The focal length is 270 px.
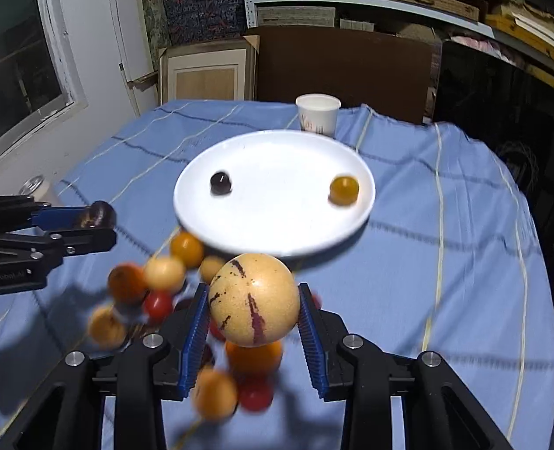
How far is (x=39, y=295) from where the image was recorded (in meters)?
0.245

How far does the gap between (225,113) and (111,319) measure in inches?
20.22

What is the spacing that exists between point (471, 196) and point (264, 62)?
3.836 ft

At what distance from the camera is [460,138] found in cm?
44.5

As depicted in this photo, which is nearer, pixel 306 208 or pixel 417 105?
pixel 306 208

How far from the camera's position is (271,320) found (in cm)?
9.8

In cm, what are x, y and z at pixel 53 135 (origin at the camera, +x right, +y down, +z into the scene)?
(-110.2, -45.1, 94.1)

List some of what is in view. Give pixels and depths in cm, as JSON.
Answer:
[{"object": "striped yellow melon", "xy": [254, 299], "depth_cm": 9.7}]

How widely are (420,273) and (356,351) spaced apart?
0.239 metres

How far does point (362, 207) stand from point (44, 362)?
0.419 m

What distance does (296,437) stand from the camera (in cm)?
16.3

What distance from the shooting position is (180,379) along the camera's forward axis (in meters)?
0.060

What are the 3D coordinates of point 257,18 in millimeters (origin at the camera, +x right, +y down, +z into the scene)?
(-76, -1041, 1061)

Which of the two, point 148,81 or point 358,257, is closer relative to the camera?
point 358,257

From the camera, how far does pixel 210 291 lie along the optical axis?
10.7 cm

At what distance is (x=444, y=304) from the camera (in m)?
0.214

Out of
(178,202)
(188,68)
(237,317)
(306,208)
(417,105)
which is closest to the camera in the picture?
(237,317)

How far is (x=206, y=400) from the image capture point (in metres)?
0.161
